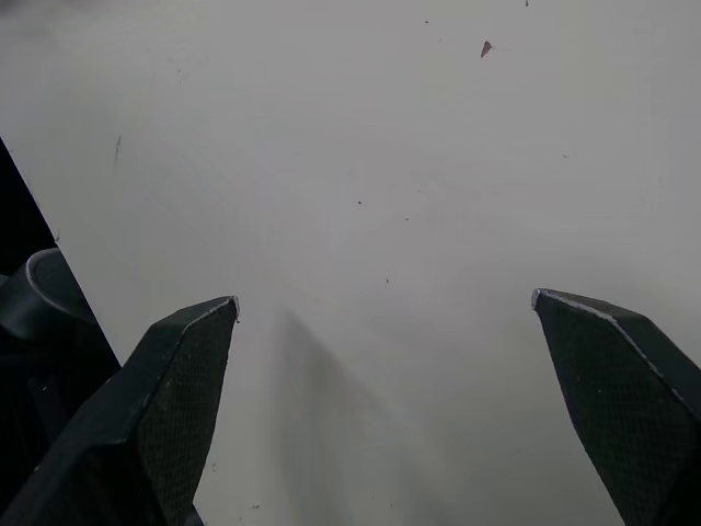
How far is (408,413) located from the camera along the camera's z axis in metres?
0.114

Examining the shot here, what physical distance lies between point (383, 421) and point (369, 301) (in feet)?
0.112

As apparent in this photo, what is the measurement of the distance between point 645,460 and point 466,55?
142mm

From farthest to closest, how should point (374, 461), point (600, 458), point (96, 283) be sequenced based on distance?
1. point (96, 283)
2. point (374, 461)
3. point (600, 458)

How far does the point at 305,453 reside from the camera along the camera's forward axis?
0.387 ft

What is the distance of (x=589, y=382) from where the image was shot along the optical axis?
7.9 cm

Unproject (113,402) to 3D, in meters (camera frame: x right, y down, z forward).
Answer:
(-0.034, 0.020, 0.061)

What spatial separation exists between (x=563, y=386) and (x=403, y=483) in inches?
1.86

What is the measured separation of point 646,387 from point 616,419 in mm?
10

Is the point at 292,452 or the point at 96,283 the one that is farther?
the point at 96,283

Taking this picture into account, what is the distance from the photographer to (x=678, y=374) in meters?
0.062

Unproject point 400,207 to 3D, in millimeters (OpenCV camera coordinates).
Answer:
(16, -18, 139)

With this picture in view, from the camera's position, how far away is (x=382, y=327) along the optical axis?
125 millimetres

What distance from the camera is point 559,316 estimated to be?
0.091 meters

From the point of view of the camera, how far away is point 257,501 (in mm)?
117

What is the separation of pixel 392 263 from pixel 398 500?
64 millimetres

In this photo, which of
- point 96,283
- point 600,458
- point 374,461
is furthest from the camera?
point 96,283

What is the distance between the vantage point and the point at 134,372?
0.066 metres

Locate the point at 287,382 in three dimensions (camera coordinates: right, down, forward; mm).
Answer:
(-19, 35, 127)

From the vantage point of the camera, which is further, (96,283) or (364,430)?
(96,283)

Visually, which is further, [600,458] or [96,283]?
[96,283]

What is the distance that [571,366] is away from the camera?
86 mm

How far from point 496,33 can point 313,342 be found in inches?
5.10
